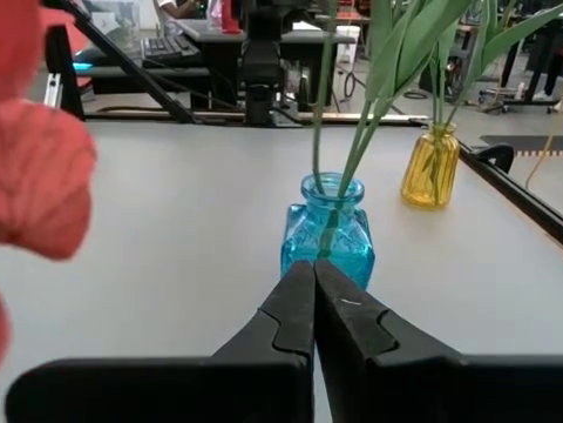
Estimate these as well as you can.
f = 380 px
Tell me if the surface at x=223, y=270 is nearer to the camera than 60 cm. (Y/N)
Answer: Y.
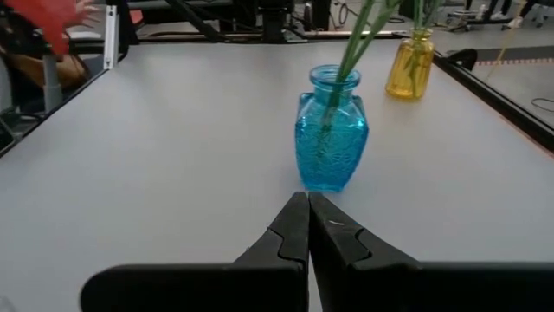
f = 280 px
Tell me if the surface at x=305, y=81 is nearer to the camera than 95 cm. (Y/N)
Answer: Y.
